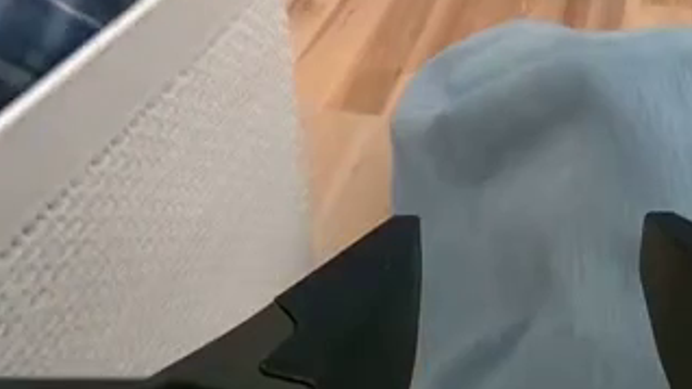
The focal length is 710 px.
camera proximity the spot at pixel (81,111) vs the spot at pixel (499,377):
spot at pixel (81,111)
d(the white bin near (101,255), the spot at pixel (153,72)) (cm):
5
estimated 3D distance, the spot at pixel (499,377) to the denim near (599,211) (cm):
6
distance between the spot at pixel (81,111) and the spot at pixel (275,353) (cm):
13
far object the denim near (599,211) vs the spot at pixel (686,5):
spot at pixel (686,5)
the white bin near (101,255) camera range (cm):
20
